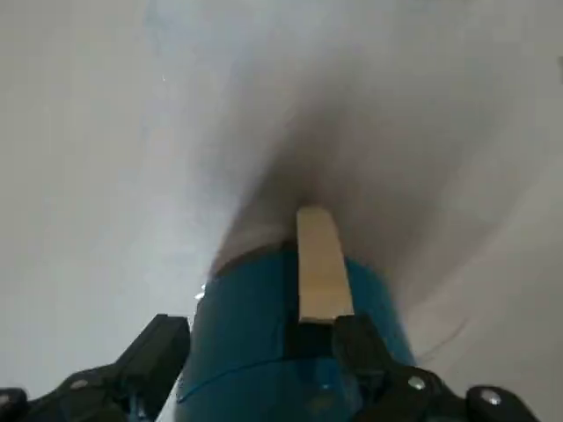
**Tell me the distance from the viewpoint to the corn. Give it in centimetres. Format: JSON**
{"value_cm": null}

**I'm wondering how far the spot at (485, 227) is from the spot at (292, 207). Give it in centimetres. Format: JSON**
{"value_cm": 19.6}

**dist the spot at (91, 343) to the spot at (457, 155) in centimetres? Format: JSON**
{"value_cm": 46.3}

